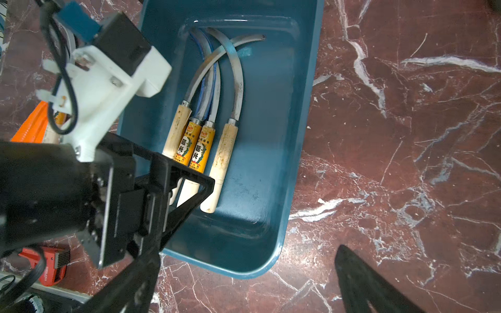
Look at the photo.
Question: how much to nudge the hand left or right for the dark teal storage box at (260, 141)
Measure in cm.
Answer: Roughly 2.0 cm to the right.

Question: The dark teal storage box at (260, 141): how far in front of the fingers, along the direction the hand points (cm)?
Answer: Around 18.9 cm to go.

